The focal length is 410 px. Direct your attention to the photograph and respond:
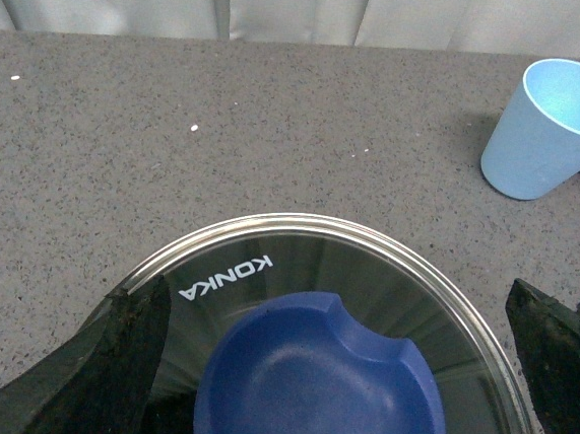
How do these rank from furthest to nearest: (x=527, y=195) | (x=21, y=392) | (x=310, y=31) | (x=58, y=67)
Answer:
(x=310, y=31) > (x=58, y=67) > (x=527, y=195) > (x=21, y=392)

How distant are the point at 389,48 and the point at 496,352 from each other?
0.343 metres

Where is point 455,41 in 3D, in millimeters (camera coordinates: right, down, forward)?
(168, -179, 406)

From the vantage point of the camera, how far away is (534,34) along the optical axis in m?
0.405

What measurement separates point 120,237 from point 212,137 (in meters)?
0.106

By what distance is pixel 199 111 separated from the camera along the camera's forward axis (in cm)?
33.4

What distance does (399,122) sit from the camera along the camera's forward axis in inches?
13.69

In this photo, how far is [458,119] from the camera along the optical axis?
1.170 ft

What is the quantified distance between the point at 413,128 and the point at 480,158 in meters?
0.061

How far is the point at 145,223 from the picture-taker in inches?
10.66

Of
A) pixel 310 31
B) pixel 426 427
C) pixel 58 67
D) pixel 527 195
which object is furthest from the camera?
pixel 310 31

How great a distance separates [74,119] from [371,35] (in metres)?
0.277

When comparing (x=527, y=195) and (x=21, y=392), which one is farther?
(x=527, y=195)

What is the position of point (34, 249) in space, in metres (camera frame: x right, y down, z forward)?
(-0.159, 0.021, 0.254)

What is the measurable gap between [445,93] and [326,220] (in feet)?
0.883

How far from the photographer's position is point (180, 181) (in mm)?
293

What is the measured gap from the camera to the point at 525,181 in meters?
0.288

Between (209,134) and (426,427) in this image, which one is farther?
(209,134)

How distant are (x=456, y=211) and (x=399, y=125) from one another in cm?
9.3

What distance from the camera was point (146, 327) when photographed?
0.282 ft

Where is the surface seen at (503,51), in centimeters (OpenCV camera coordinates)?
(22.4, -17.4, 41.8)

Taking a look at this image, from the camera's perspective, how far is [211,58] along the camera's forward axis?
371 mm

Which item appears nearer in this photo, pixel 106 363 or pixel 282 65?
pixel 106 363
